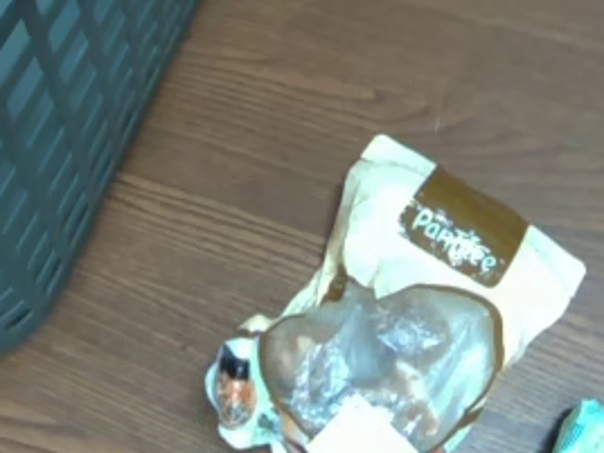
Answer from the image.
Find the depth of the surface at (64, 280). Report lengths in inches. 16.3 in
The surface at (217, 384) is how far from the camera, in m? 0.397 m
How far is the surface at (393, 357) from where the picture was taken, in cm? 40.6 cm
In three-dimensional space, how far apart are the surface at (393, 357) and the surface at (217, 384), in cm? 9.7 cm
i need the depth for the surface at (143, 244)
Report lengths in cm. 46.6 cm
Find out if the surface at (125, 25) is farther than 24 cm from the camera Yes
